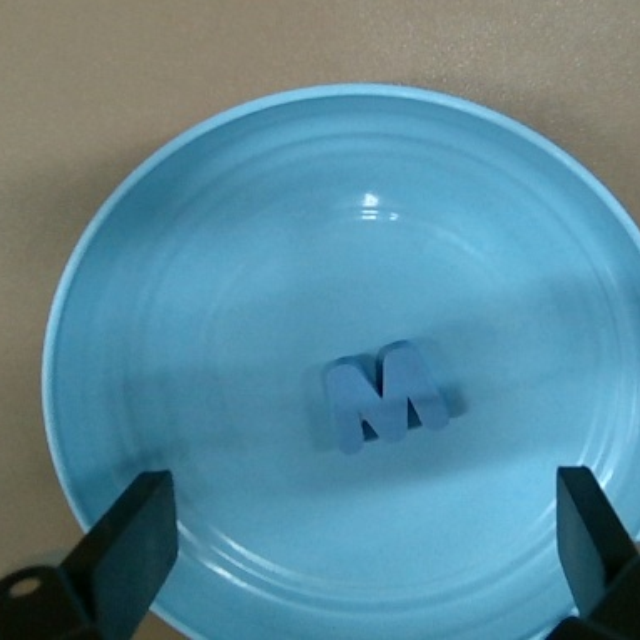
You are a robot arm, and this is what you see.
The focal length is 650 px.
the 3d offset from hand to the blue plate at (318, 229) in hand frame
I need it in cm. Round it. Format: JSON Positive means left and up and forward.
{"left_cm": 2, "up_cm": 6, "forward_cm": 5}

